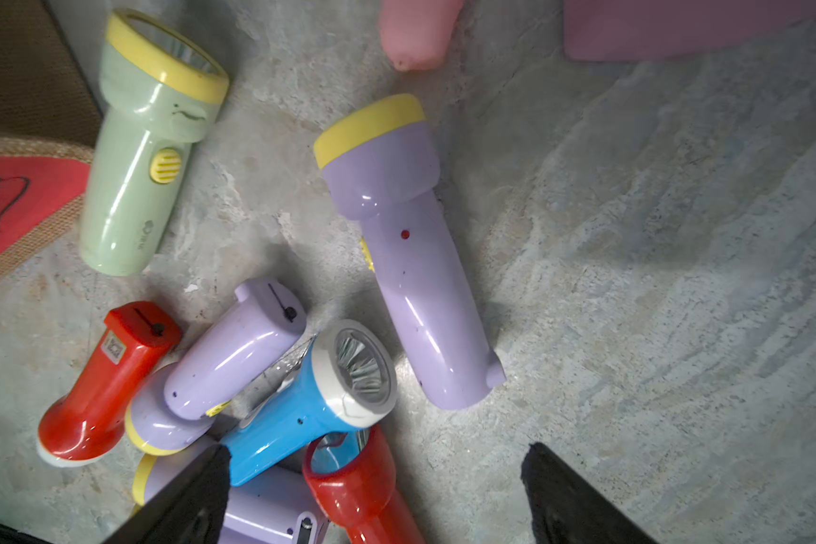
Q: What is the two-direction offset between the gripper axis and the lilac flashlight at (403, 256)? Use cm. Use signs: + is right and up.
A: 1.3, 3.9
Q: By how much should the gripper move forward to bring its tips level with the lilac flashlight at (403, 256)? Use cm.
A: 5.7
